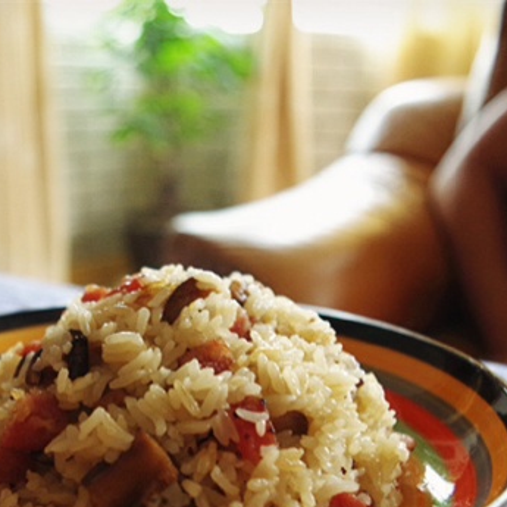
Operator: Depth to the sliced mushroom at [131, 478], please. I need it in cm.
Robot: Approximately 34.9 cm.
Operator: Depth to the mound of rice at [171, 438], please. I need it in cm.
Robot: Approximately 36.0 cm.
Operator: How far are the plate of fried rice at [177, 459] and the mound of rice at [171, 438] from each other, in cm?
Robot: Approximately 0.6 cm.
